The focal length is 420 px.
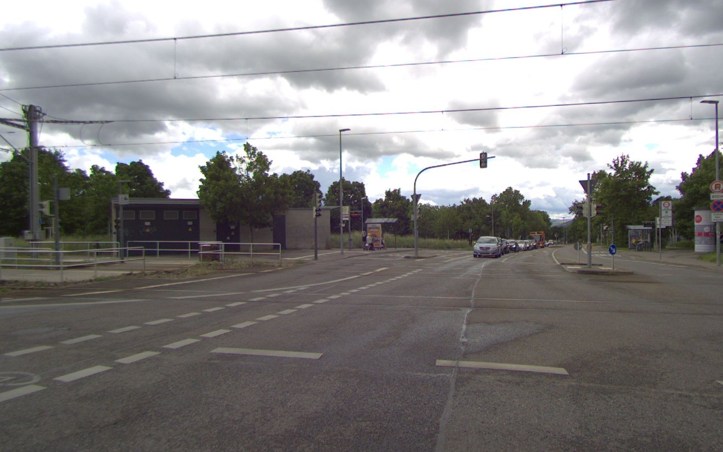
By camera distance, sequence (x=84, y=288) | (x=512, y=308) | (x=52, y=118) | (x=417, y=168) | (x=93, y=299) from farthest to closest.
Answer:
(x=417, y=168) → (x=52, y=118) → (x=84, y=288) → (x=93, y=299) → (x=512, y=308)

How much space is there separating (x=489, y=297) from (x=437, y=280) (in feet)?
11.6

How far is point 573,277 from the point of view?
1447 cm

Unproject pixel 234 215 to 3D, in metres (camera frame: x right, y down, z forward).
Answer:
(-8.42, -0.67, 27.72)

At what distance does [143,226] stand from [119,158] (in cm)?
2280

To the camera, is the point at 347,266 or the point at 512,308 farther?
the point at 347,266

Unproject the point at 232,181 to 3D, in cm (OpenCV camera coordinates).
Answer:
(-813, -269, 2635)

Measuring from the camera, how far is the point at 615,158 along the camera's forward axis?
51695mm

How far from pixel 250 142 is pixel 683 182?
51999mm

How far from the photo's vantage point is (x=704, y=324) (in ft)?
22.6

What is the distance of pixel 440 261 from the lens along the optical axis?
20602 millimetres

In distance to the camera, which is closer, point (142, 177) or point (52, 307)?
point (52, 307)

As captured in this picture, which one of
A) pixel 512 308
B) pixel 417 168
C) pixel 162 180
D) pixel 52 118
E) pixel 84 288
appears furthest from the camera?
pixel 162 180

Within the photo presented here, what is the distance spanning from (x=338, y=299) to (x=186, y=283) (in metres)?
5.50

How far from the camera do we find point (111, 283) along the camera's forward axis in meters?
12.7

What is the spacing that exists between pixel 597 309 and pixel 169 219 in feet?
94.6

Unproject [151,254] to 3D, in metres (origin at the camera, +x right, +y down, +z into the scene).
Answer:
(-12.55, 1.61, 25.07)

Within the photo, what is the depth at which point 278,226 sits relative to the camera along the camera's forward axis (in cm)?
3421

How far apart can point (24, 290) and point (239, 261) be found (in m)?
9.20

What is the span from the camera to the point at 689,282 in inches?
514

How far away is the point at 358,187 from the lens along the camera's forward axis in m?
59.9

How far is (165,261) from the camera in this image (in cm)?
2025
